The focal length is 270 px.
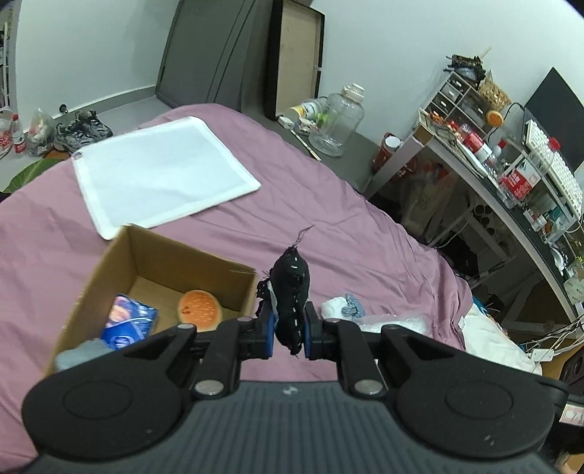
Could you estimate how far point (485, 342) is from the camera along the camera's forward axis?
515 mm

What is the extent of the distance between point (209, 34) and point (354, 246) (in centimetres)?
131.8

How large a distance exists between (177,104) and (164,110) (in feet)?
0.305

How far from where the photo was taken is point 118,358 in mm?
63

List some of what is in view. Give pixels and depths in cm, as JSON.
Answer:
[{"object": "bed", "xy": [329, 204], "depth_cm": 55.9}, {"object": "open cardboard box", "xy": [172, 263], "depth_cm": 28.2}, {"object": "blue packet", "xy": [130, 325], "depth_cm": 24.8}, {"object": "burger-shaped plush", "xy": [200, 305], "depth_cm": 28.7}]

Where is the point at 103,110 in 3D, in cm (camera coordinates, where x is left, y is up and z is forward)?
(103.5, 73.7, 111.5)

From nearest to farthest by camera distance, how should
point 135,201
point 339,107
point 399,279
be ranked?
1. point 135,201
2. point 399,279
3. point 339,107

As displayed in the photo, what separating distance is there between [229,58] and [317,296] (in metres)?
1.251

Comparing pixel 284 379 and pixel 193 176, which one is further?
pixel 193 176

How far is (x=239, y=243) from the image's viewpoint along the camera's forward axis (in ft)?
1.343

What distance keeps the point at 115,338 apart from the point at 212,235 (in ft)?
0.685

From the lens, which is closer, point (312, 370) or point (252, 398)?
point (252, 398)

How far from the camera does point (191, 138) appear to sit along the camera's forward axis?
1.689 feet

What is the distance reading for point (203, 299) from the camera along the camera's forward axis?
29.4 centimetres

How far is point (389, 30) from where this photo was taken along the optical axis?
0.736 metres

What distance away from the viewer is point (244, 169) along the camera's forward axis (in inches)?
20.45

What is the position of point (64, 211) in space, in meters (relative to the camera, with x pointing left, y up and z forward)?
(0.344, 0.048, 0.309)

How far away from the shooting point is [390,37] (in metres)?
0.753
